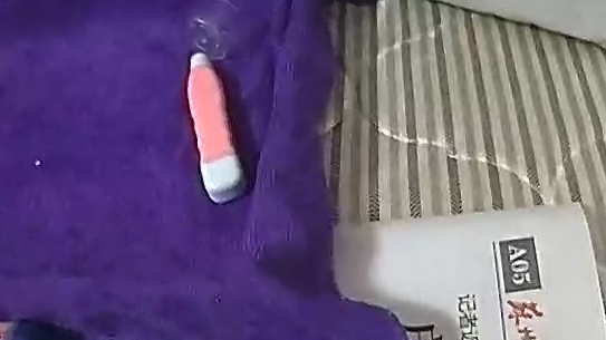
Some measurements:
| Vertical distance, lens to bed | 21.2 cm. |
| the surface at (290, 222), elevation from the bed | 3.6 cm. |
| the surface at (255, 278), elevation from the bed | 4.1 cm. |
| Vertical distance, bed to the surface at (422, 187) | 0.0 cm. |
